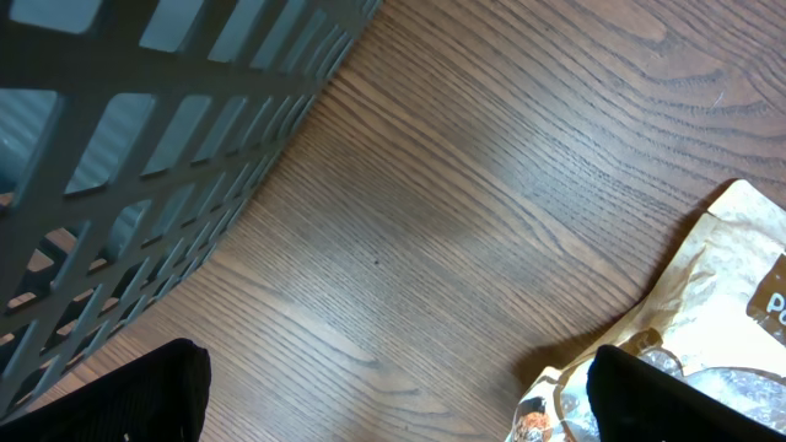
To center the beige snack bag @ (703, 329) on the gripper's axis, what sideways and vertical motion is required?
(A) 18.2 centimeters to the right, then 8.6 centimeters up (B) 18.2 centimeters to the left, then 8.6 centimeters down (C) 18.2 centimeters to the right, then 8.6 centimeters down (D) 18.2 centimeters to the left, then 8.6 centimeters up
C

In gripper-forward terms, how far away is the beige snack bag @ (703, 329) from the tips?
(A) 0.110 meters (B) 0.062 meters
A

